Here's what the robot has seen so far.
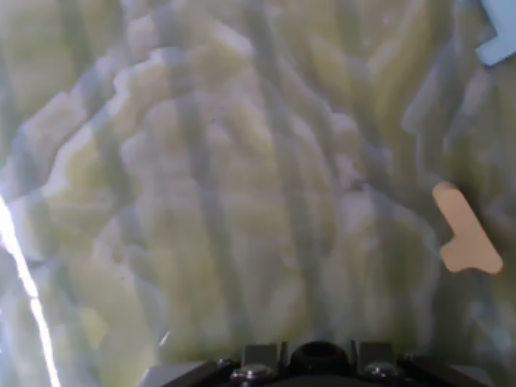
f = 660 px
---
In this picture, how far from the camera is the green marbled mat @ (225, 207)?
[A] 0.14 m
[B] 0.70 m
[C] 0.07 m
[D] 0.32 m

D

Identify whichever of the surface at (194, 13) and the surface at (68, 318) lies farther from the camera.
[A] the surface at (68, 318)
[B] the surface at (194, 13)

A

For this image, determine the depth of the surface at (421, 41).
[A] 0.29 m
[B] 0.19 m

A

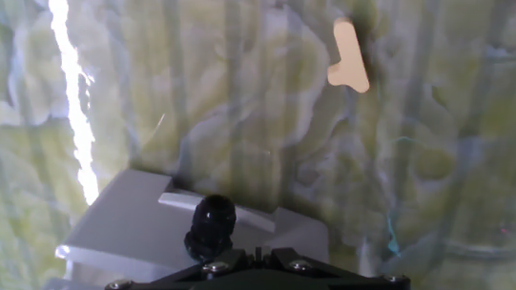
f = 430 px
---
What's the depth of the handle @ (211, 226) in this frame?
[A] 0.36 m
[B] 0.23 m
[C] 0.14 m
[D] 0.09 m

B

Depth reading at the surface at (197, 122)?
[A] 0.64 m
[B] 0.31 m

B

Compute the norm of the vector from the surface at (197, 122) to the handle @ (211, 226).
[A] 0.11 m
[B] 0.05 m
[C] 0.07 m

A

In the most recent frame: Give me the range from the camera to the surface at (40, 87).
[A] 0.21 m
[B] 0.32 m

B

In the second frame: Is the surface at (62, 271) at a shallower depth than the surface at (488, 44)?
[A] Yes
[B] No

B

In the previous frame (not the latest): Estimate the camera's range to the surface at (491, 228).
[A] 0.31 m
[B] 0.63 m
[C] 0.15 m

A

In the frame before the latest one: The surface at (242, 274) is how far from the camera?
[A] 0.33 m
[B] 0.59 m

A

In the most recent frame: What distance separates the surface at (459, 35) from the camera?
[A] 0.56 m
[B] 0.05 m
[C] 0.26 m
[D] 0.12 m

C

